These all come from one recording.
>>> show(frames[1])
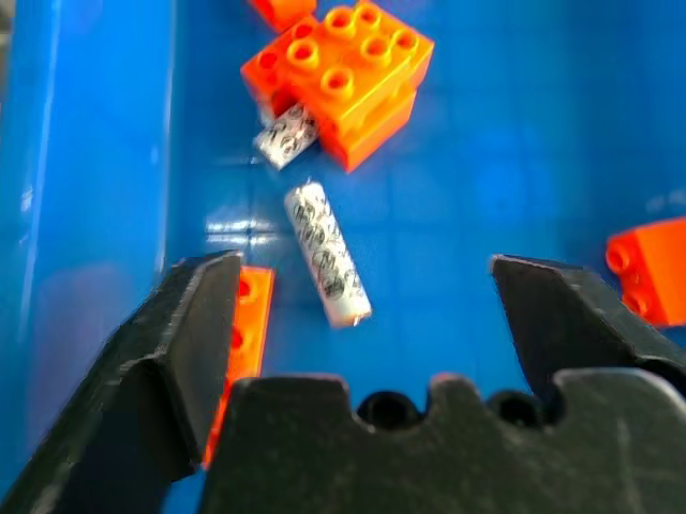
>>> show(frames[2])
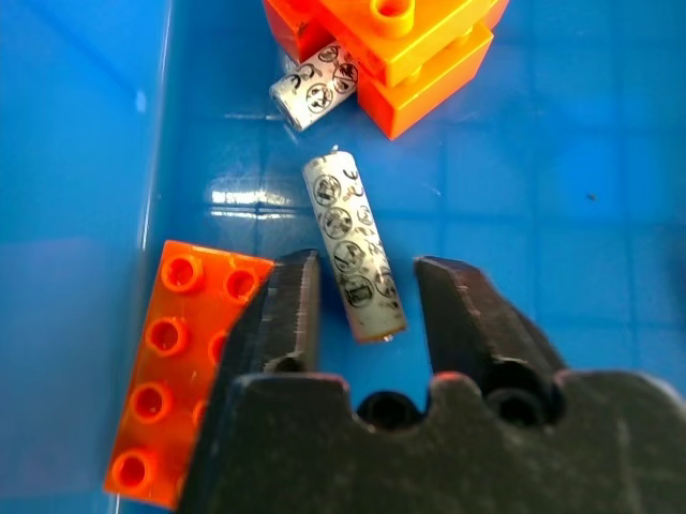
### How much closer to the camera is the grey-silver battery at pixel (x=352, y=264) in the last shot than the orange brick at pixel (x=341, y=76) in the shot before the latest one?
3.1 centimetres

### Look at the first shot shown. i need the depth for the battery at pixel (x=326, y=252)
14.3 centimetres

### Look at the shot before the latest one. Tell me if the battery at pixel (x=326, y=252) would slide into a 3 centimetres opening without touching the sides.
Yep

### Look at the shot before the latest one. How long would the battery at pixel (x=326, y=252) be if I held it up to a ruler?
5.2 centimetres

